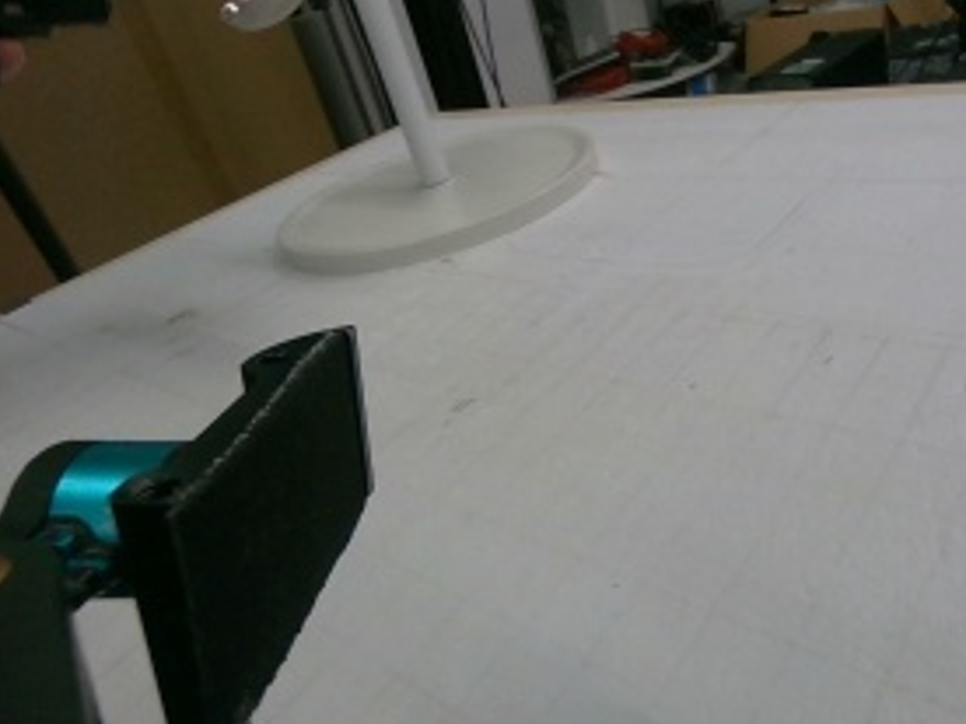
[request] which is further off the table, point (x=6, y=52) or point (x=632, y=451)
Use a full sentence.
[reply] Of point (x=6, y=52) and point (x=632, y=451), point (x=6, y=52) is higher.
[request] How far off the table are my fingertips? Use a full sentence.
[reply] To bring its tips level with the table, the hand must descend 7.9 cm.
